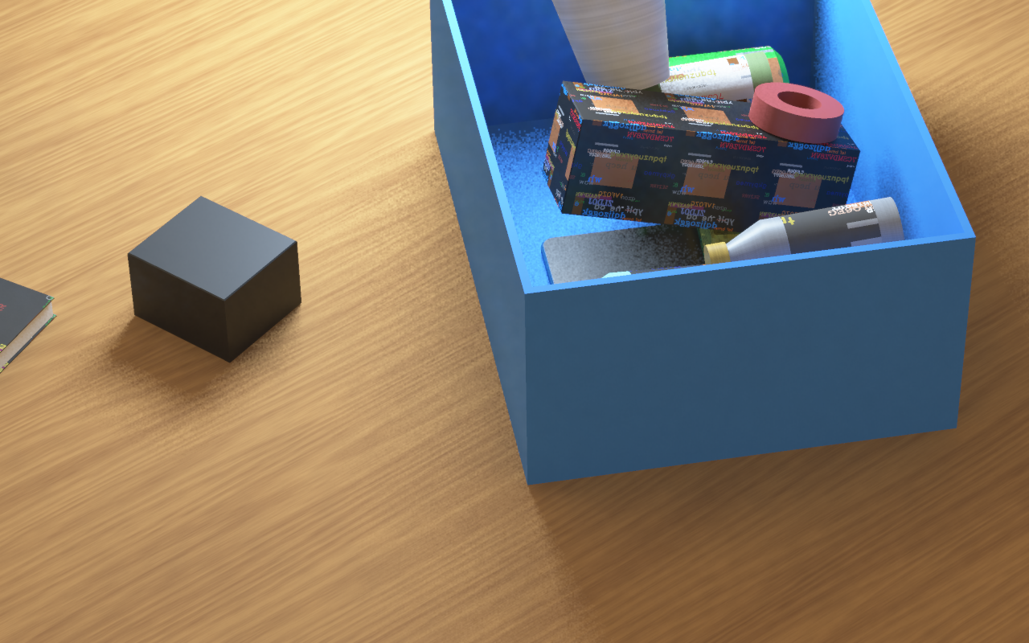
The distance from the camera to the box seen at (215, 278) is 232 cm.
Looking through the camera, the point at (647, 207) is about 232 cm away.
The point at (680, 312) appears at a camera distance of 217 cm.
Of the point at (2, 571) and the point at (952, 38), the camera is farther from the point at (952, 38).
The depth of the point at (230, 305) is 232 cm.
